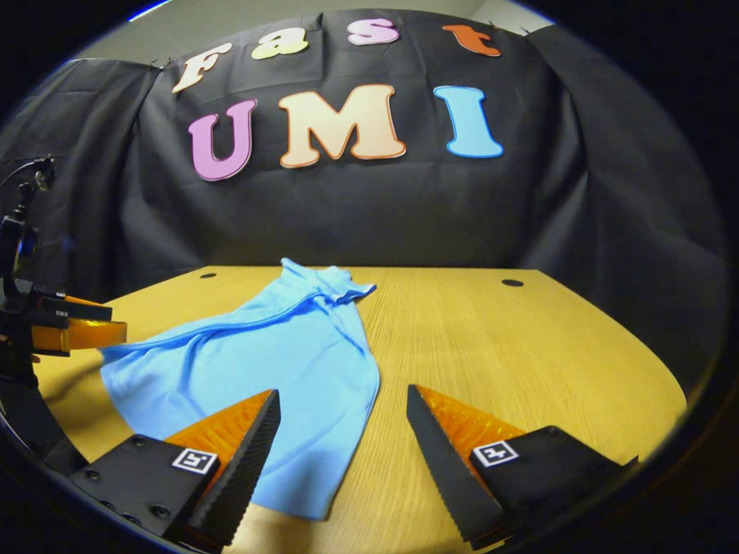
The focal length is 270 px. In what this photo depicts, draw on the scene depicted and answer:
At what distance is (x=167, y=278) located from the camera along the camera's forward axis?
768 millimetres

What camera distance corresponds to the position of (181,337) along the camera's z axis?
291mm

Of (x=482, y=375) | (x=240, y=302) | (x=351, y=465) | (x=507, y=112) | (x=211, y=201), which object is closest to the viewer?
(x=351, y=465)

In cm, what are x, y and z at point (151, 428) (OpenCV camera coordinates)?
(-19.1, 15.7, 12.8)

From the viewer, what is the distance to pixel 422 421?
113 millimetres

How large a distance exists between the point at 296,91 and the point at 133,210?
0.816 m

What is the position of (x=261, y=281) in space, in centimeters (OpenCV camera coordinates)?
(-27.6, 1.2, 62.2)

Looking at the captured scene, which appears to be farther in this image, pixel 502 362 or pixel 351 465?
pixel 502 362

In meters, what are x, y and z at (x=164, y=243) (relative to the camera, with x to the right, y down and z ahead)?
(-0.760, -0.150, 0.737)

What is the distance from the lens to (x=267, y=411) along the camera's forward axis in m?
0.108

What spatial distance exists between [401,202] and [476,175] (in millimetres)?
238

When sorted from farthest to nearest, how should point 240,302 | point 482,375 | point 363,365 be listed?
point 240,302, point 363,365, point 482,375

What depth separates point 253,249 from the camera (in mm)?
769

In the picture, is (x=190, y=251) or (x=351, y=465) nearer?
(x=351, y=465)

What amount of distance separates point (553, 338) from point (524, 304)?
0.139m

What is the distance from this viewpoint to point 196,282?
0.615 meters

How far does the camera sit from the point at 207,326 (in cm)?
32.7

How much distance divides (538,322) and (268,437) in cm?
39.7

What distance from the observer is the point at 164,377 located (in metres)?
0.204

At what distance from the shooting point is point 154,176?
2.177ft

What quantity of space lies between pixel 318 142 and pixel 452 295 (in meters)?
0.594

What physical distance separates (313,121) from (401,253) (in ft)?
1.722

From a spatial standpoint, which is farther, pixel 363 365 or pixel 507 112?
pixel 507 112
